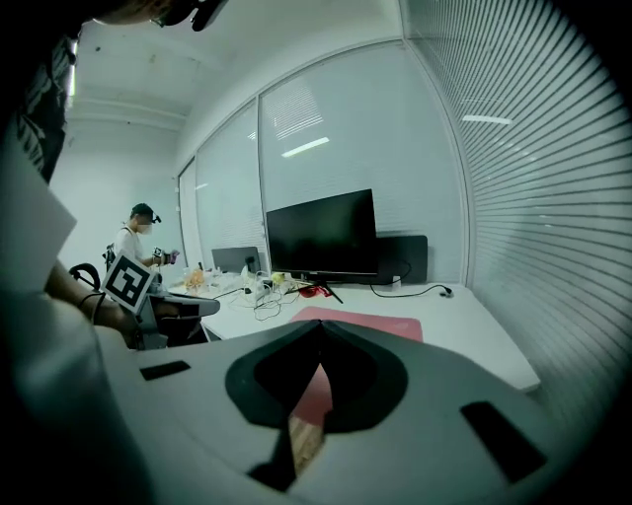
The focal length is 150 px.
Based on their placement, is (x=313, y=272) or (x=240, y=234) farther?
(x=240, y=234)

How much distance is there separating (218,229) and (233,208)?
1.226 feet

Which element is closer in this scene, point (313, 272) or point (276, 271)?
point (313, 272)

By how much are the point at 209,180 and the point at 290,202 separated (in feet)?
4.10

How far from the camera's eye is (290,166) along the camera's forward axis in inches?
36.00

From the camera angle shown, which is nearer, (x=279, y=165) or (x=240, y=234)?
(x=279, y=165)

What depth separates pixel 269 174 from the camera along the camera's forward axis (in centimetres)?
100.5

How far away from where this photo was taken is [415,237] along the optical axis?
62.7 centimetres

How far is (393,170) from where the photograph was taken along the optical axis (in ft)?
2.18

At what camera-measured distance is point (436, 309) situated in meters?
0.45

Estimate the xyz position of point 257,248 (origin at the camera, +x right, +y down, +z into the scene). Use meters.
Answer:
(-0.489, -0.004, 1.121)

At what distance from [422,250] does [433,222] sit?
0.16 meters

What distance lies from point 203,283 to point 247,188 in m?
0.80

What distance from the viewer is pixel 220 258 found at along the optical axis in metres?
1.40

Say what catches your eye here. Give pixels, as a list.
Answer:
- person (139, 248)
- mat (370, 324)

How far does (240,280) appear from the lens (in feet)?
3.15

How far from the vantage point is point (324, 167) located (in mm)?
819

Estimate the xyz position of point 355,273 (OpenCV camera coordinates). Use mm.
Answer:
(157, 110, 636)
